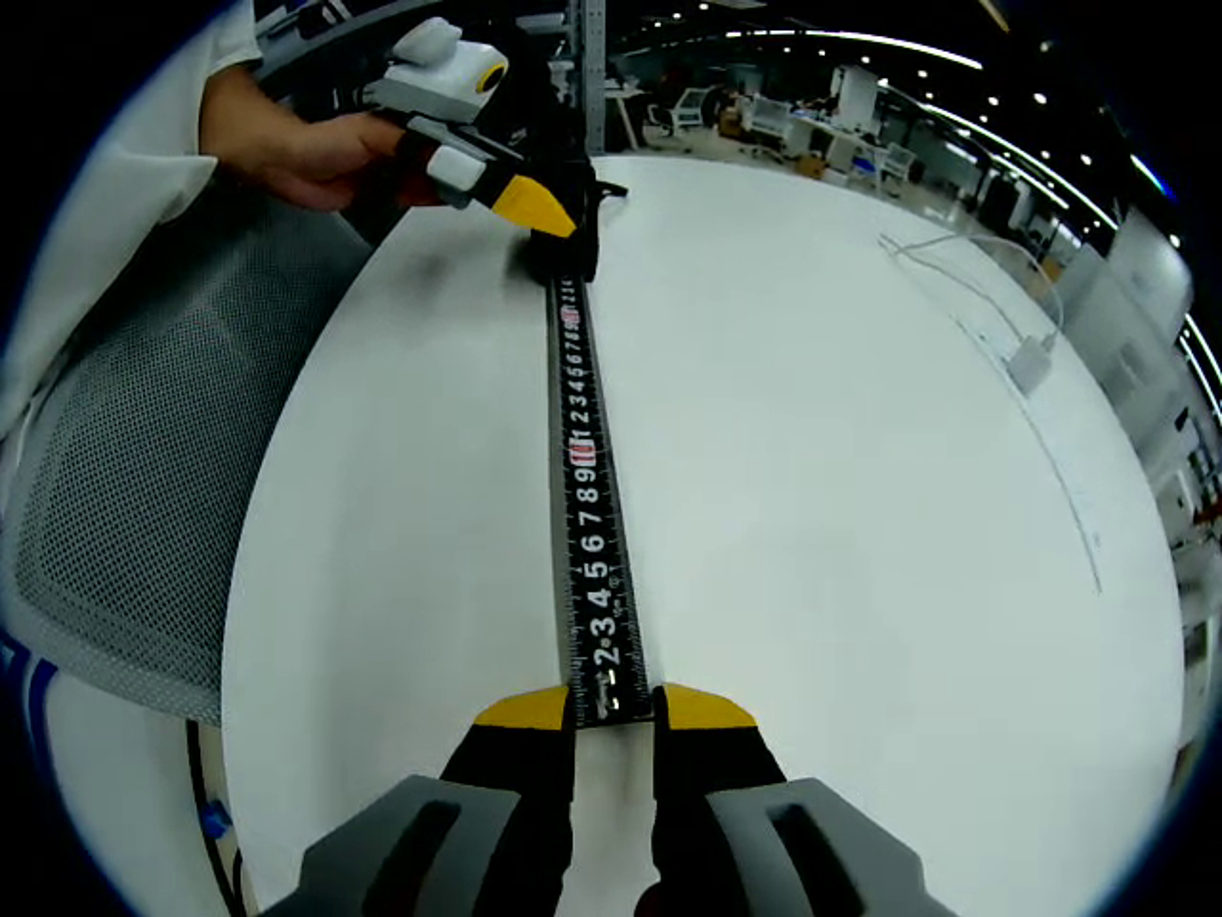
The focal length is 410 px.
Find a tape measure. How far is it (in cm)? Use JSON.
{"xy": [608, 682], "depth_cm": 11.0}
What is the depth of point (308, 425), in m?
0.181
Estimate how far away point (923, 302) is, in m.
0.261
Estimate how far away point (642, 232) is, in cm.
27.8
